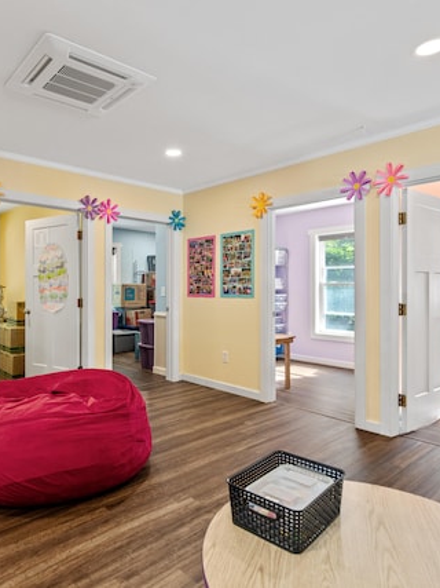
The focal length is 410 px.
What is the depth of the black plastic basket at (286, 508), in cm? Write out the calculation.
Endpoints: (228, 498), (341, 498)
Physical size ≈ 32.9 cm
Apparent size = 341 - 228 = 113 px
Depth = focal length × physical size / apparent size = 410 × 32.9 / 113 = 119.4 cm
